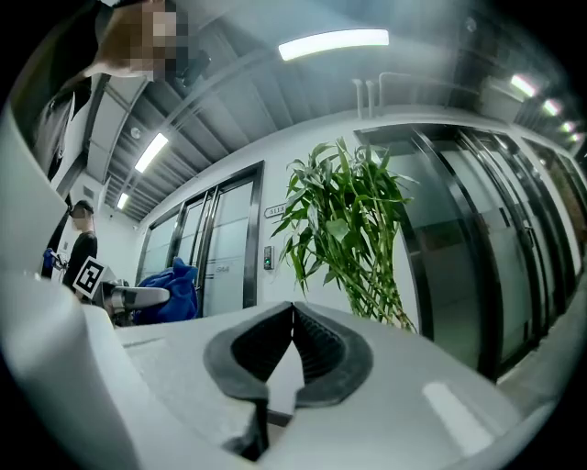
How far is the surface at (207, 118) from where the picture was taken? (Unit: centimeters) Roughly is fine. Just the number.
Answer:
153
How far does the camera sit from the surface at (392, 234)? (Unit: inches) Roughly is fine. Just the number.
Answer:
18
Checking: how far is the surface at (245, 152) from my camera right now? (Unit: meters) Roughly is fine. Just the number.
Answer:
1.96
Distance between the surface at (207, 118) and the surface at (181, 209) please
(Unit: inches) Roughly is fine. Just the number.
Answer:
62
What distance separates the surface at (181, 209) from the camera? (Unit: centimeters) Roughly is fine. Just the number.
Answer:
203
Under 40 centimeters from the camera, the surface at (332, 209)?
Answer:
no
